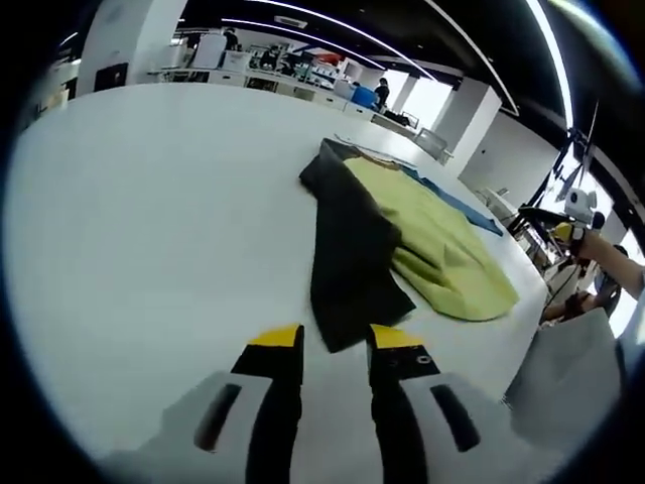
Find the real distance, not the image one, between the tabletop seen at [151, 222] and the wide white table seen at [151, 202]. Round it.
about 0.03 meters
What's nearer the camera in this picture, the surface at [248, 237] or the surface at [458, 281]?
the surface at [248, 237]
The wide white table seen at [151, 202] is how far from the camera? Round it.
about 0.14 meters
